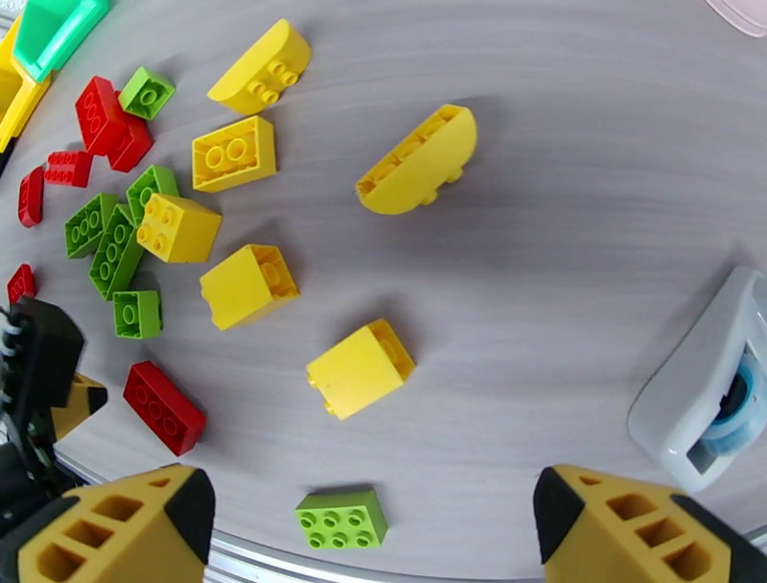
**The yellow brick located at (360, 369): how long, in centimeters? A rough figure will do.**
I'd guess 5 centimeters.

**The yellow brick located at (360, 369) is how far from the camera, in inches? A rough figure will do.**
Depth: 7 inches.

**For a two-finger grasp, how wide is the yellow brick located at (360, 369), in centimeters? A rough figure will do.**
About 3 centimeters across.

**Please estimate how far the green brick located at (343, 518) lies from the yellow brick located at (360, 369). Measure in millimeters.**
The distance is about 96 millimeters.

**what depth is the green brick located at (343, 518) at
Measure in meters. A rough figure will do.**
Its depth is about 0.20 meters.

